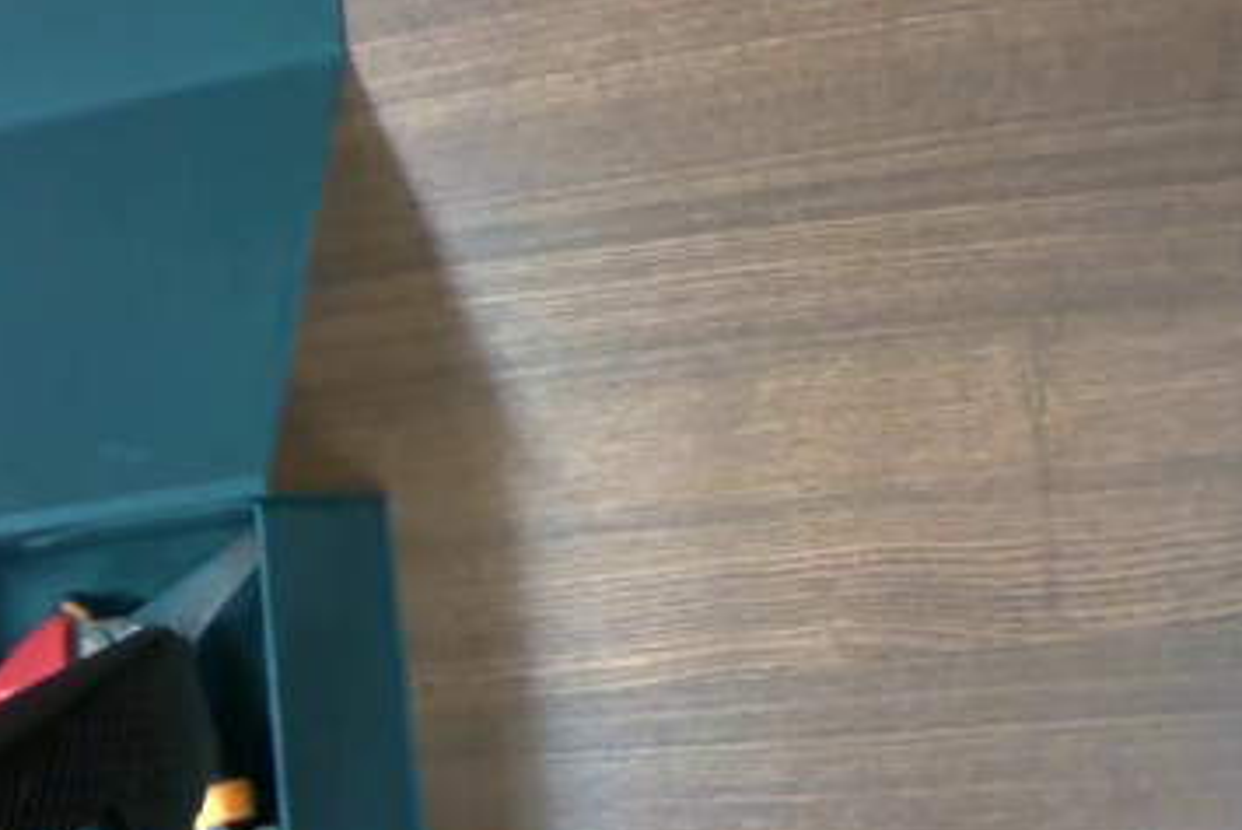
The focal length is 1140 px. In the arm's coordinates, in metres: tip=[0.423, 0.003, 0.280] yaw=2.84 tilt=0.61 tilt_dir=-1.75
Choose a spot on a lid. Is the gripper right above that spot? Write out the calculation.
Lid: pixel (26, 369)
Going straight down, the gripper lands at: (838, 532)
Offset right in the picture ≈ -0.263 m
Offset up in the picture ≈ 0.050 m
Picture right, in the arm's axes = (cos(yaw), sin(yaw)) = (cos(2.84), sin(2.84)) = (-0.955, 0.297)
Picture up, in the arm's axes = (-sin(yaw), cos(yaw)) = (-0.297, -0.955)
Move = offset right × picture right + offset up × picture up = -0.263 × (-0.955, 0.297) + 0.050 × (-0.297, -0.955) = (0.236, -0.126) m
Target = tip + move = (0.423, 0.003) + (0.236, -0.126) = (0.659, -0.123) m
Distance to move = √(0.236² + (-0.126)²) = 0.268 m
Lined up (within 0.02 m)? 0.268 ≥ 0.02, so no
